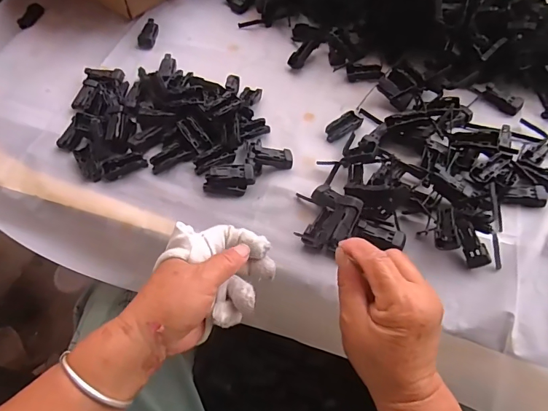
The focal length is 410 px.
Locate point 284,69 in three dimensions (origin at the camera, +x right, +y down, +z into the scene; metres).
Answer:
(0.014, -0.183, 0.547)

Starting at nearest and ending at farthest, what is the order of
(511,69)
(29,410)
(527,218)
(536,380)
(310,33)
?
1. (29,410)
2. (536,380)
3. (527,218)
4. (511,69)
5. (310,33)

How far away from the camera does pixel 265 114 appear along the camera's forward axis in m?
0.50

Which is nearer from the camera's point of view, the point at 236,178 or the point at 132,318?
the point at 132,318

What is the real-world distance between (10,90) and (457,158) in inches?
21.84

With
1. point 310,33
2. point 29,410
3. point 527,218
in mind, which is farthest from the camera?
point 310,33

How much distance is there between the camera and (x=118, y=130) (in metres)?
0.46

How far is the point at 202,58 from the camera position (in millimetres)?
554

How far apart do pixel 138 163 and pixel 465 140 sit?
1.189 ft

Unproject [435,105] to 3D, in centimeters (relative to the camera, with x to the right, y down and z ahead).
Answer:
(18.8, -11.7, 47.3)

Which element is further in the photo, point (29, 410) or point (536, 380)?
point (536, 380)

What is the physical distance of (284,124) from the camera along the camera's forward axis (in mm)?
496

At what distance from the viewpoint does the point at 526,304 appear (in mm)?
372

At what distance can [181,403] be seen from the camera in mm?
447

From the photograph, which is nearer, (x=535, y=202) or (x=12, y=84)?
(x=535, y=202)

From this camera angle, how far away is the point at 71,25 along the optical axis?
60.3cm

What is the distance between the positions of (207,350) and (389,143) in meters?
0.34

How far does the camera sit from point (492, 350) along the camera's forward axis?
36.2cm

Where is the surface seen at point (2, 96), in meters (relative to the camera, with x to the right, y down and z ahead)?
(-0.344, -0.138, 0.515)

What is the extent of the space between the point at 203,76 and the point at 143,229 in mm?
225

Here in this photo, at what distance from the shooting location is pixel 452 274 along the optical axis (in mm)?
397
